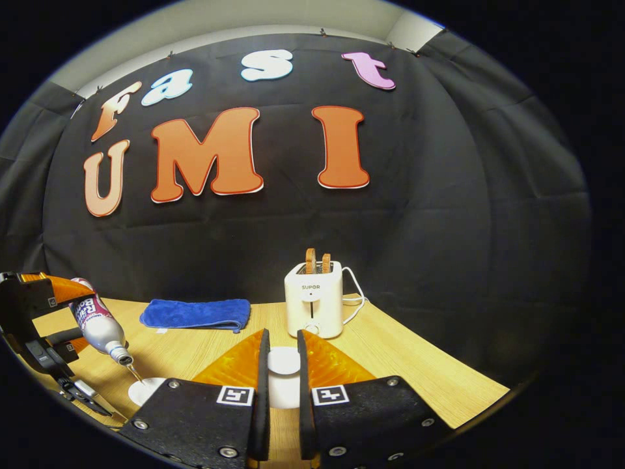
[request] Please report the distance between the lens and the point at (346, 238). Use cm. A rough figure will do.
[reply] 61 cm.
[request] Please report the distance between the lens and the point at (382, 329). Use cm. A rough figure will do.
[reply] 41 cm.
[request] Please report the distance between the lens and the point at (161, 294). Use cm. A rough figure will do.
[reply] 54 cm.
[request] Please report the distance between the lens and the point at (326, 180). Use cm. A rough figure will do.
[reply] 57 cm.
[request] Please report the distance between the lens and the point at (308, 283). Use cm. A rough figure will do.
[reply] 39 cm.
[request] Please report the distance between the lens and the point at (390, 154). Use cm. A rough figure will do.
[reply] 58 cm.
